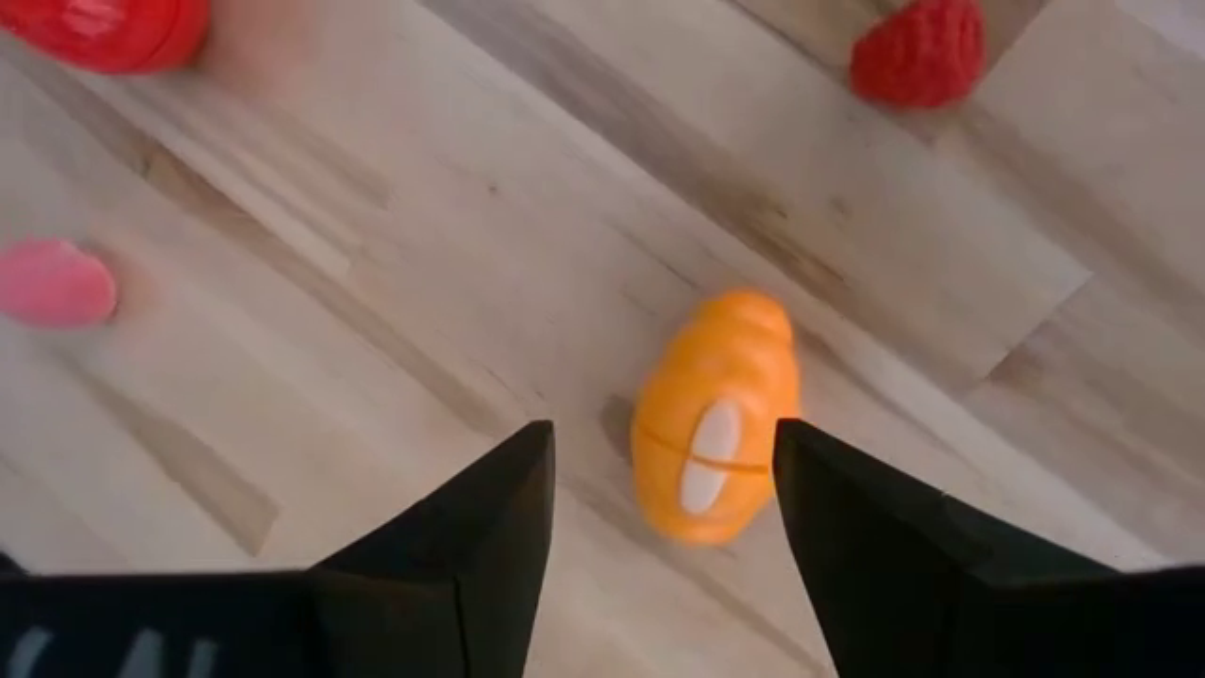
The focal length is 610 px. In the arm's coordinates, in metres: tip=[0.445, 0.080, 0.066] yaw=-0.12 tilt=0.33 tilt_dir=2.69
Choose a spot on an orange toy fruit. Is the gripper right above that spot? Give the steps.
Orange toy fruit: at (722, 388)
Going straight down, the gripper lands at: (711, 377)
Offset right in the picture ≈ 0.002 m
Offset up in the picture ≈ -0.003 m
Picture right, in the arm's axes = (cos(yaw), sin(yaw)) = (cos(-0.12), sin(-0.12)) = (0.993, -0.120)
Picture up, in the arm's axes = (-sin(yaw), cos(yaw)) = (0.120, 0.993)
Move = offset right × picture right + offset up × picture up = 0.002 × (0.993, -0.120) + (-0.003) × (0.120, 0.993) = (0.002, -0.003) m
Target = tip + move = (0.445, 0.080) + (0.002, -0.003) = (0.447, 0.077) m
Distance to move = √(0.002² + (-0.003)²) = 0.004 m
Lined up (within 0.02 m)? 0.004 < 0.02, so yes
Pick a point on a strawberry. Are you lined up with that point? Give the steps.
Strawberry: at (917, 55)
Going straight down, the gripper lands at: (711, 377)
Offset right in the picture ≈ 0.039 m
Offset up in the picture ≈ 0.072 m
Picture right, in the arm's axes = (cos(yaw), sin(yaw)) = (cos(-0.12), sin(-0.12)) = (0.993, -0.120)
Picture up, in the arm's axes = (-sin(yaw), cos(yaw)) = (0.120, 0.993)
Move = offset right × picture right + offset up × picture up = 0.039 × (0.993, -0.120) + 0.072 × (0.120, 0.993) = (0.047, 0.067) m
Target = tip + move = (0.445, 0.080) + (0.047, 0.067) = (0.492, 0.147) m
Distance to move = √(0.047² + 0.067²) = 0.082 m
Lined up (within 0.02 m)? 0.082 ≥ 0.02, so no
